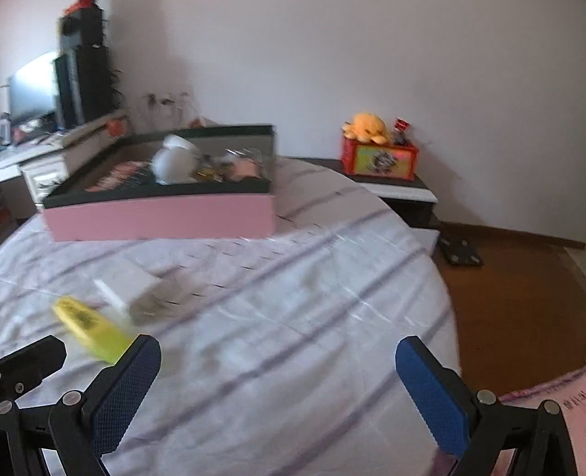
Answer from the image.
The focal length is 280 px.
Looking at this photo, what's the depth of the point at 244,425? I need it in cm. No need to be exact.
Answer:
12 centimeters
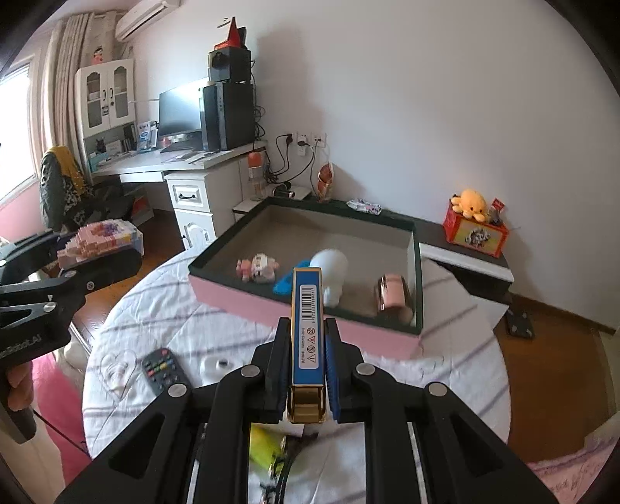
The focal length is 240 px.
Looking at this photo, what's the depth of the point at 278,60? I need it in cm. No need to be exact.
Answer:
96 centimeters
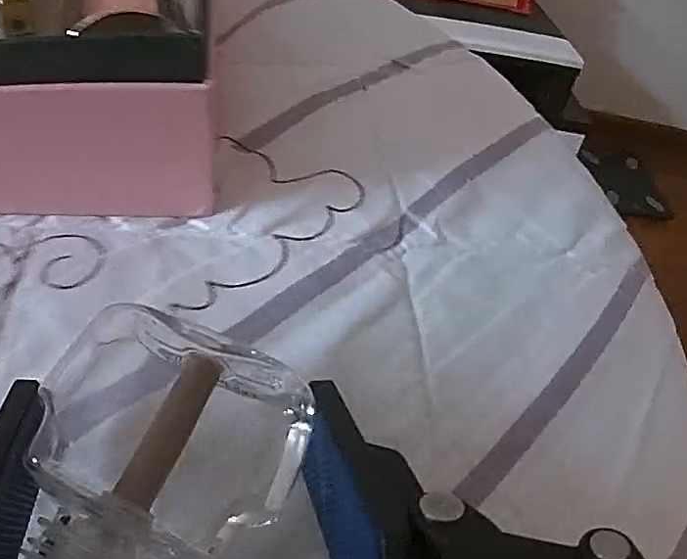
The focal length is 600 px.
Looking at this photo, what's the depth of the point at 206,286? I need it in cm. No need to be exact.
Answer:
15 centimeters
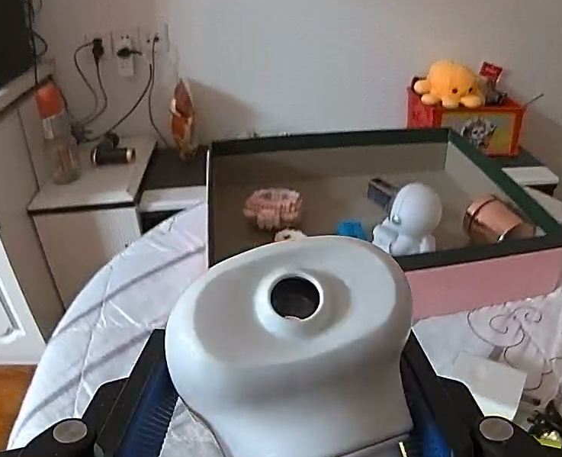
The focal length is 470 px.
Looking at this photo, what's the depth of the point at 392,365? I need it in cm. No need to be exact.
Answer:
9 centimeters
